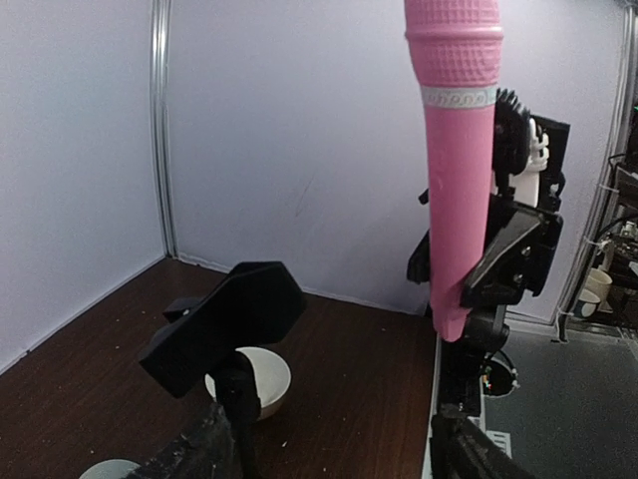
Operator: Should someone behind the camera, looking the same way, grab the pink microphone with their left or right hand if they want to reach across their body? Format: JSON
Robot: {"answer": "left"}
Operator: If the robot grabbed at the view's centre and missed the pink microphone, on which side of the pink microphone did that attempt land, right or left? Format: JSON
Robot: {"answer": "left"}
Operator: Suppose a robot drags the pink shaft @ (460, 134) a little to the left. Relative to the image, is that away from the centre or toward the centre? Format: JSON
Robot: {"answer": "toward the centre"}
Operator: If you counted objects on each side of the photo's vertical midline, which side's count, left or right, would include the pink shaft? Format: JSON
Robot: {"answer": "right"}
